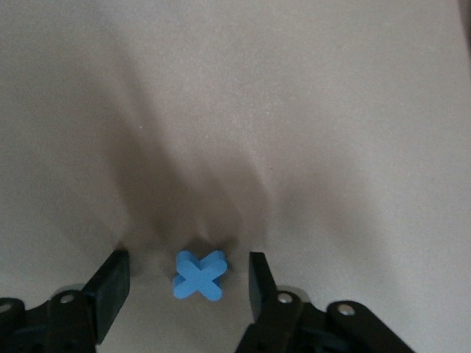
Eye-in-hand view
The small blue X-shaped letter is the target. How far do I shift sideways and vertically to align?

Adjust 0.7 cm right and 0.8 cm up.

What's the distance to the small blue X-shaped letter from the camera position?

About 15.1 cm from the camera.

